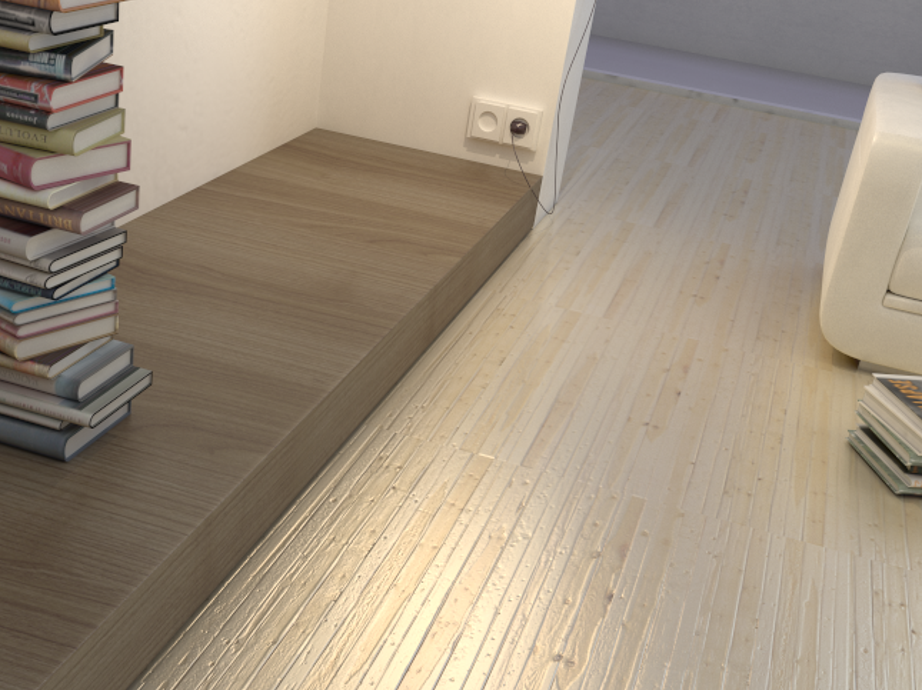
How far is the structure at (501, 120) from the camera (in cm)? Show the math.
Endpoints: (469, 117), (538, 131)
Real size ≈ 20.3 cm
Size in pixels = √((538 - 469)² + (131 - 117)²) = 70 px
Focal length ≈ 1270 px
Depth = focal length × real size / size in pixels = 1270 × 20.3 / 70 = 368.3 cm
